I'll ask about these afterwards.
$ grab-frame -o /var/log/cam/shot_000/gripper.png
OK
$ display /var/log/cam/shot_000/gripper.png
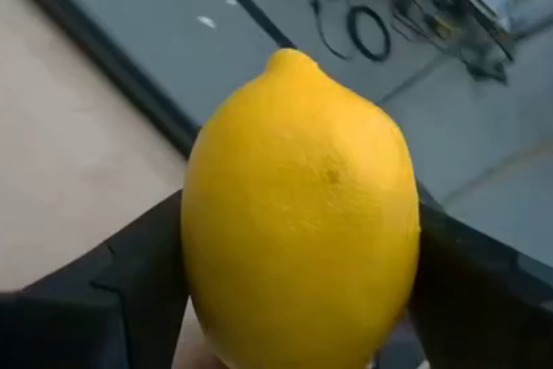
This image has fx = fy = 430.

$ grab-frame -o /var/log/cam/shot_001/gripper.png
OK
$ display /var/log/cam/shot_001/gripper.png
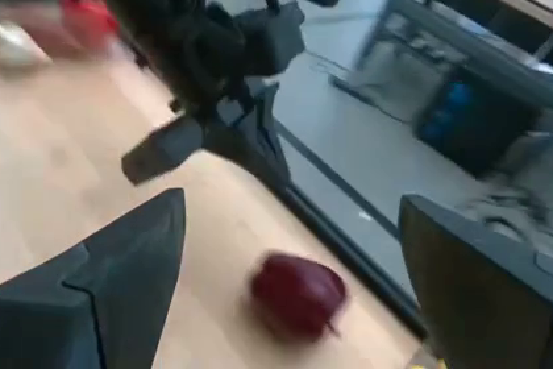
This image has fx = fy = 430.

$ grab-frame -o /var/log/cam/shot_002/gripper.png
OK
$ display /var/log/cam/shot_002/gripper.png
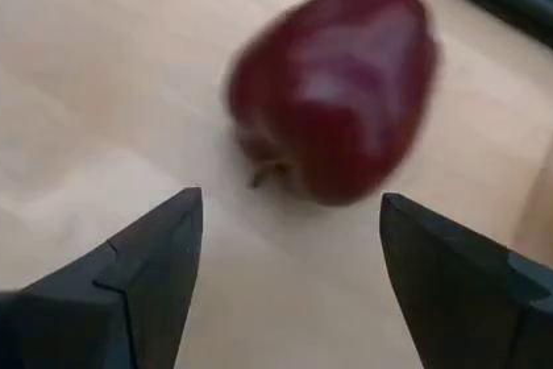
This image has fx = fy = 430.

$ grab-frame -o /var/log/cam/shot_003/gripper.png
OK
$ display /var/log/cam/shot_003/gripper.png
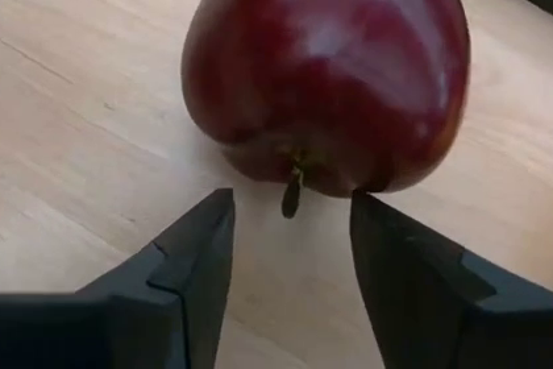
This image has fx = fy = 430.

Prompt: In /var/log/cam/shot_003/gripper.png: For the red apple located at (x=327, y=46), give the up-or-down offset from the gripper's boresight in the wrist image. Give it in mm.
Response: Jog 42 mm up.

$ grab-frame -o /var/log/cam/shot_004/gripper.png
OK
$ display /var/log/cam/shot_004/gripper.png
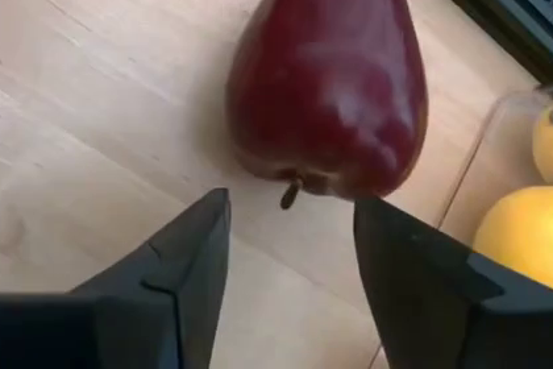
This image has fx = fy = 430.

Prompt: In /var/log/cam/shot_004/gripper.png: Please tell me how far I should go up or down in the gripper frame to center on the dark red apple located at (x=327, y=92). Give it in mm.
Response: Shift 22 mm up to line up.

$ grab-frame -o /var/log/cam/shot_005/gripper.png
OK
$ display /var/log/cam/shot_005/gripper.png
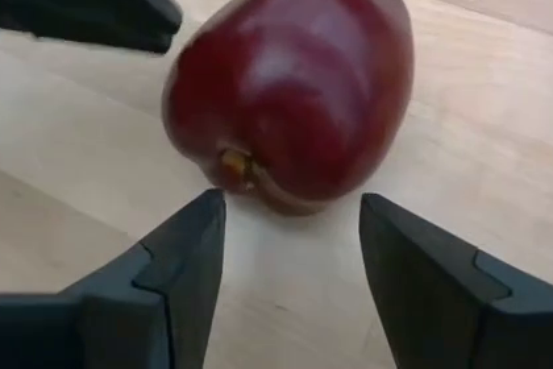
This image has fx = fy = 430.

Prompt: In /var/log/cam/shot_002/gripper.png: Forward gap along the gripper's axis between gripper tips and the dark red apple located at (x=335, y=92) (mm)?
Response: I'd say 30 mm.

